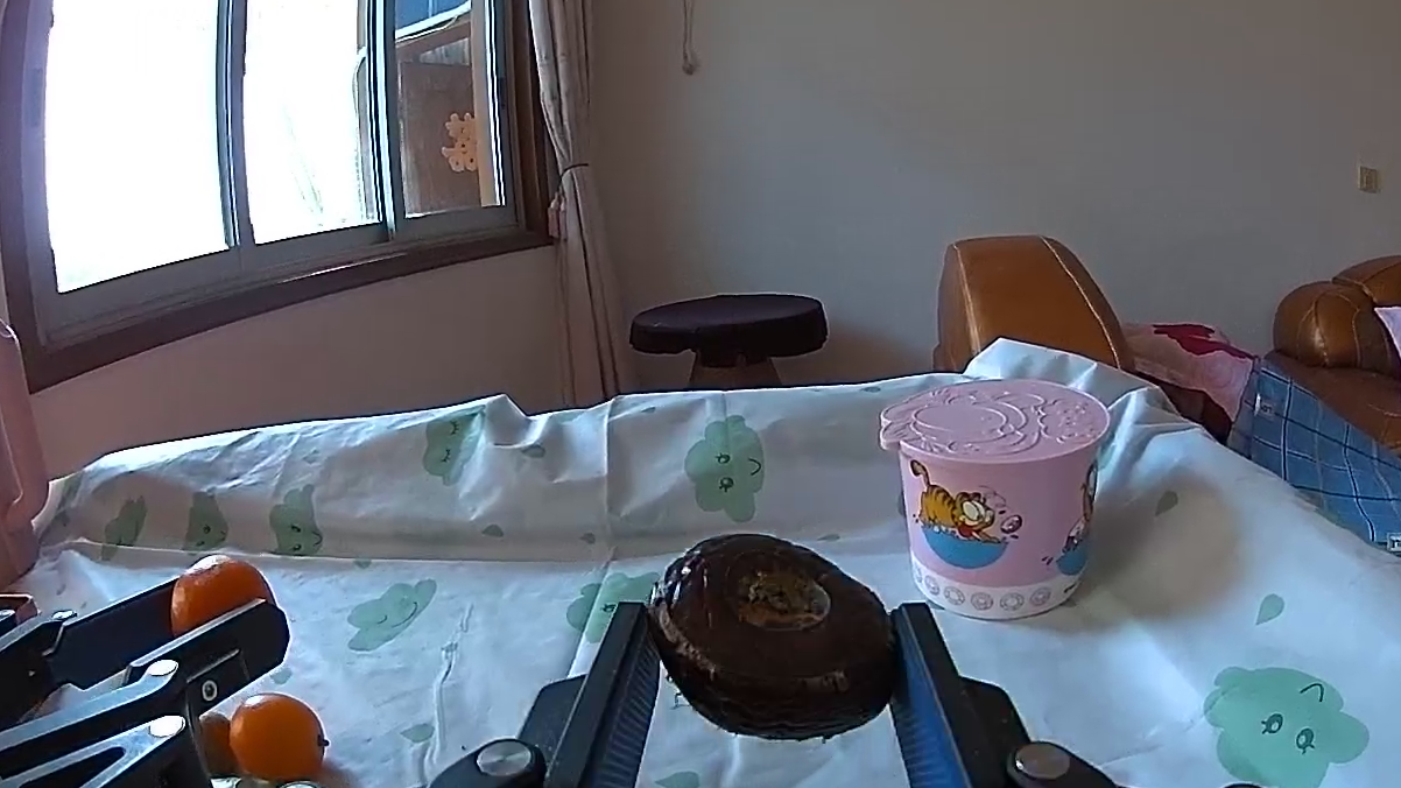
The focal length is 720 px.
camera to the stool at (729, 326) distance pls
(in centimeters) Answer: Approximately 204.6 centimeters.
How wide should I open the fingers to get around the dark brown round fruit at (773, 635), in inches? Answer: I'd estimate 1.5 inches.
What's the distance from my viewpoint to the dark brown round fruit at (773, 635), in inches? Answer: That's 4.2 inches.
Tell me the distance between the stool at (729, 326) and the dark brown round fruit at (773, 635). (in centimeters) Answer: approx 197.2 centimeters
